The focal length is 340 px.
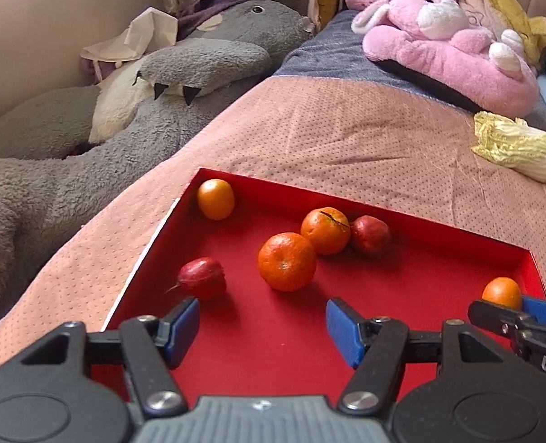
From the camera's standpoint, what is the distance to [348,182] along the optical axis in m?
0.339

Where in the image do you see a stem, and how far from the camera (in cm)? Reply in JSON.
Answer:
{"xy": [333, 219], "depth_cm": 25.6}

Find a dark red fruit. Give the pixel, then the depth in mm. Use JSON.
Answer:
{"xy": [369, 236], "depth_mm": 258}

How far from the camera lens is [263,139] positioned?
37.0 cm

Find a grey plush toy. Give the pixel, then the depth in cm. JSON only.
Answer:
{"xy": [86, 135], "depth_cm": 78.9}

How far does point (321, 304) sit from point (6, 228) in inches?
21.63

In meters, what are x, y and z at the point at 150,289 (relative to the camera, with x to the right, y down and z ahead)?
(-0.084, 0.047, 0.216)

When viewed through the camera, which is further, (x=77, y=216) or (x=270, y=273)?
(x=77, y=216)

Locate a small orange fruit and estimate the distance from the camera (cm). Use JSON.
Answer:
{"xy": [216, 199], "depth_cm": 26.7}

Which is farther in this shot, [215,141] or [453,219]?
[215,141]

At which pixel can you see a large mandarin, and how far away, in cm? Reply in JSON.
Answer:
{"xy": [287, 262], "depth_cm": 22.2}

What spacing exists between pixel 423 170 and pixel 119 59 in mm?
1014

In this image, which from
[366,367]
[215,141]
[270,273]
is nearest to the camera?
[366,367]

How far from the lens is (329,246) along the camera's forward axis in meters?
0.256

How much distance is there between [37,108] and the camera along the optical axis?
71.6 centimetres

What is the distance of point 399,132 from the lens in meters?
0.426

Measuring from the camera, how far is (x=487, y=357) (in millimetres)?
70

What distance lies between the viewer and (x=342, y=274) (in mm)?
258

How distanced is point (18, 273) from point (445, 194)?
0.683 meters

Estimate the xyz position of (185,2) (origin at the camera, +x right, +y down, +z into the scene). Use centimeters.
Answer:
(-36.7, -93.5, 117.8)

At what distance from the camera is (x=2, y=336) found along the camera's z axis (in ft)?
0.618

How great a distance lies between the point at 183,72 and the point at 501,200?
0.684 m
